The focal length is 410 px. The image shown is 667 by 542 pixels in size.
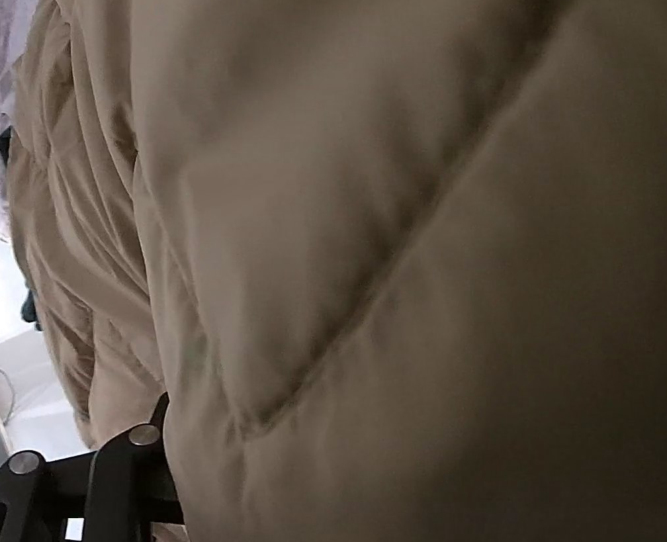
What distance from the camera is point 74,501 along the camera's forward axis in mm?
60

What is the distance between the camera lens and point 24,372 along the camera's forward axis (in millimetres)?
1271

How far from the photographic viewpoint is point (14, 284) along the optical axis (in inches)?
56.55

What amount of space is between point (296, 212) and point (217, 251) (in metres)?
0.017

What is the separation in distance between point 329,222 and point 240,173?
18 millimetres

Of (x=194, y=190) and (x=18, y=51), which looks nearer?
(x=194, y=190)

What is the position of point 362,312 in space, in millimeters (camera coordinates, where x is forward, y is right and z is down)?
(53, 4, 5)

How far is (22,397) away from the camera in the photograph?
1.213 meters

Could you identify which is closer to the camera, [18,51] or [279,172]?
[279,172]

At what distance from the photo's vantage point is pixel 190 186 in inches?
2.64

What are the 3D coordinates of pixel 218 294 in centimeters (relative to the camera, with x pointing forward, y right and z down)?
(6.3, -1.8, 0.4)

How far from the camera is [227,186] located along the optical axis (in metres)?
0.062

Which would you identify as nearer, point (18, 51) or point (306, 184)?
point (306, 184)

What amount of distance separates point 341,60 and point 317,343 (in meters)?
0.038

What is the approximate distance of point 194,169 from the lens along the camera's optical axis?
6.6 cm

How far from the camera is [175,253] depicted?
7.2 centimetres

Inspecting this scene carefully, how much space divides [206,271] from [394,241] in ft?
0.105

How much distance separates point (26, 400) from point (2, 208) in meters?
0.834

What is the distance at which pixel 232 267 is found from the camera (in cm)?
6.1

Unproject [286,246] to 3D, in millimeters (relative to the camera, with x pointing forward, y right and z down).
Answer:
(56, -6, -3)

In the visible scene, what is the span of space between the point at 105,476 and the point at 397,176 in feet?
0.235
